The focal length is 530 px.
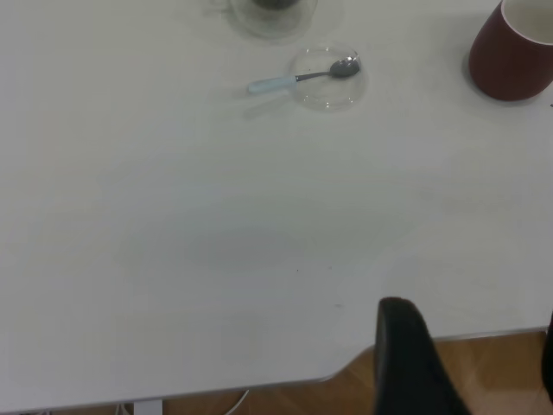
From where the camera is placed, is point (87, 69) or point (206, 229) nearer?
point (206, 229)

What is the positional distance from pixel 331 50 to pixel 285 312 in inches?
12.03

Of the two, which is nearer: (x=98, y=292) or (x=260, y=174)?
(x=98, y=292)

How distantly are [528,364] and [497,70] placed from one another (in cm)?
101.6

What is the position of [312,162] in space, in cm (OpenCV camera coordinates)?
(3.1, -5.3, 53.9)

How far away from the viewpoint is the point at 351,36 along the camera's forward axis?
61.0 cm

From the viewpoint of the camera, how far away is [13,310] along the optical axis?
0.461 metres

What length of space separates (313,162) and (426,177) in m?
0.115

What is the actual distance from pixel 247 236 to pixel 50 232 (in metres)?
0.181

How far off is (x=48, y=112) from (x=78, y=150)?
0.057 meters

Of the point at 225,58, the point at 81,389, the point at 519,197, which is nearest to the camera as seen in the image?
the point at 81,389

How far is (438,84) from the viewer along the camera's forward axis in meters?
0.588

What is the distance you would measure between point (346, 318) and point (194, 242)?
15.6 cm

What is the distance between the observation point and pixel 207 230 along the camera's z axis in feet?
1.647

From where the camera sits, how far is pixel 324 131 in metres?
0.554

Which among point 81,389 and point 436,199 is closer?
point 81,389

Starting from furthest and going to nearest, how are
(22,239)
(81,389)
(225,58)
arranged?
1. (225,58)
2. (22,239)
3. (81,389)

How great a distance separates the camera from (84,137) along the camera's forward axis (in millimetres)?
536

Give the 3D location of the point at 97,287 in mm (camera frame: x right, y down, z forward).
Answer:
(-165, 66, 474)

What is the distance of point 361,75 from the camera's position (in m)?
0.586

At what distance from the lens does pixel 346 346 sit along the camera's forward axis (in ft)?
1.525

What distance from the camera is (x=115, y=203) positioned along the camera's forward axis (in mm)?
508

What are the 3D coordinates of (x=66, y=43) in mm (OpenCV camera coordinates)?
(-235, -186, 584)
